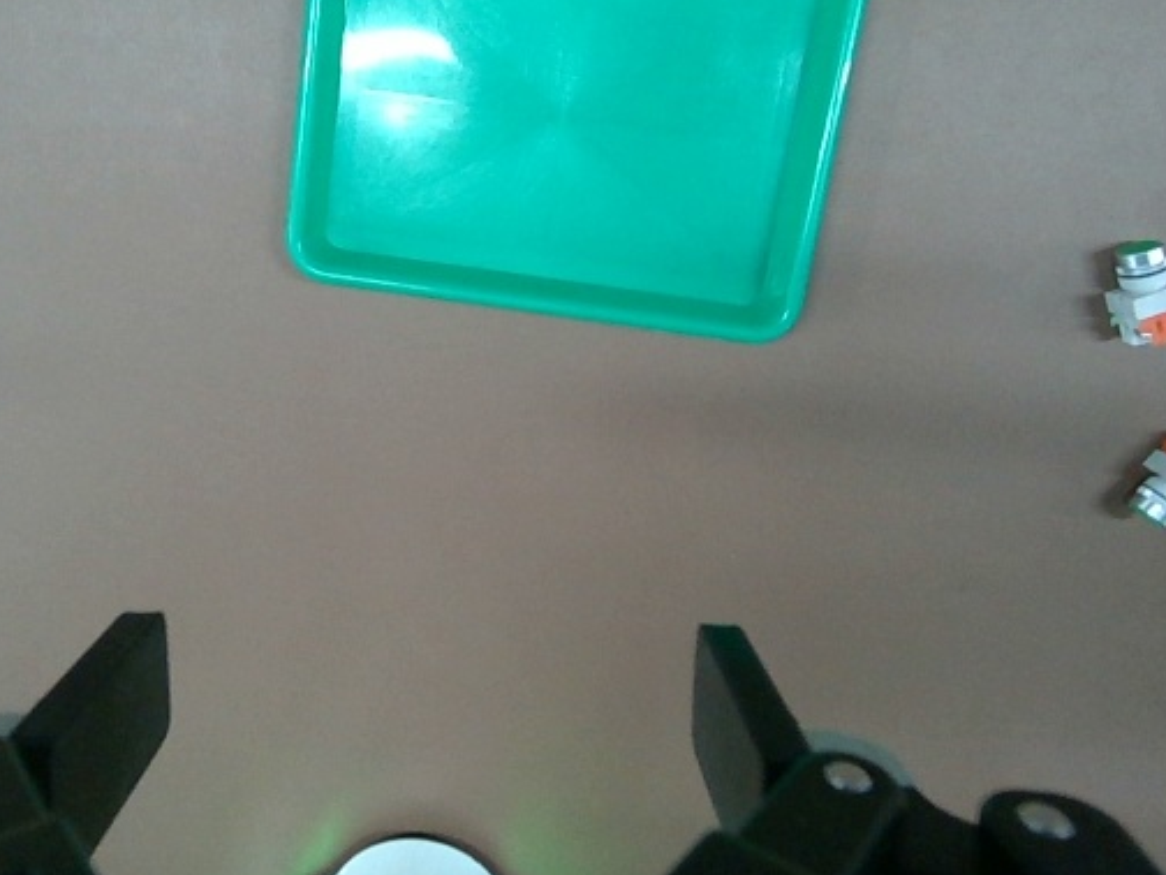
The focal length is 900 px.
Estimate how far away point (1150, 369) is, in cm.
60.0
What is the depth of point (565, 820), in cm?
69.8
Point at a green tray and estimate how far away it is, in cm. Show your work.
Pixel: (574, 105)
Endpoints: (302, 74), (836, 143)
Apparent size = √((836 - 302)² + (143 - 74)²) = 538 px
Physical size ≈ 33.6 cm
Distance = focal length · physical size / apparent size = 900 · 33.6 / 538 = 56.2 cm
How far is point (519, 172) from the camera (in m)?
0.590
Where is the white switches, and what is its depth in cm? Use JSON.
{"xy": [1150, 292], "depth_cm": 56.3}
